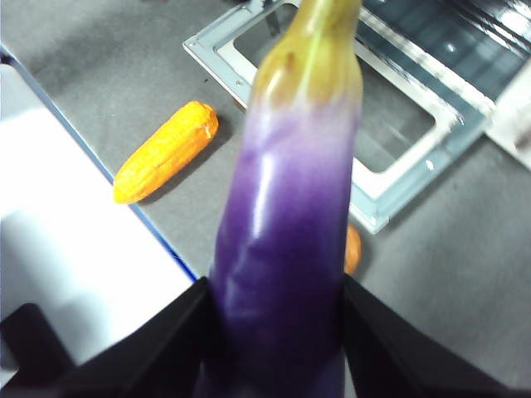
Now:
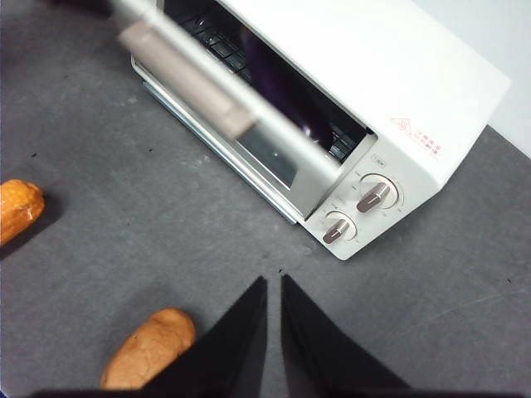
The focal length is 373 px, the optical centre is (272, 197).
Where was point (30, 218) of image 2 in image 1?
[208, 136]
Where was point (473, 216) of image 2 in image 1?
out of view
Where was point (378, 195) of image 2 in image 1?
out of view
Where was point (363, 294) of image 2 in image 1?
out of view
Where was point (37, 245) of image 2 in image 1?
[216, 161]
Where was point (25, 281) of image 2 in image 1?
[209, 192]
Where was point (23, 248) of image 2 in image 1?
[205, 164]
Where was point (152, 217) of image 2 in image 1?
hidden
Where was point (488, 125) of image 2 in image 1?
out of view
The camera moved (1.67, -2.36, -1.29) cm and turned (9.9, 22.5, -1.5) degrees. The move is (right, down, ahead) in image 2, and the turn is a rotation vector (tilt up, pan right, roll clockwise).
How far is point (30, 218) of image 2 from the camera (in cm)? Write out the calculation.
Match in image 1: (208, 136)
Lens distortion: small
With the camera's turn undone = (208, 136) rotated by (-9.9, -22.5, 1.5) degrees = (40, 193)
Parallax in y = 193 − 218 = -25 px
Pixels from centre = 193 − 197 = -4 px
Depth = (focal length × move down − pixels from centre × move ahead) ÷ parallax = (373 × (-2.36) − (-4) × (-1.29)) ÷ (-25) = (-880.28 − 5.16) ÷ (-25) = -885.44 ÷ (-25) = 35.4 cm
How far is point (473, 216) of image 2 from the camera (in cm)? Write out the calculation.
Match in image 1: out of view, so can't triangulate
Estimated depth ≈ 57.9 cm
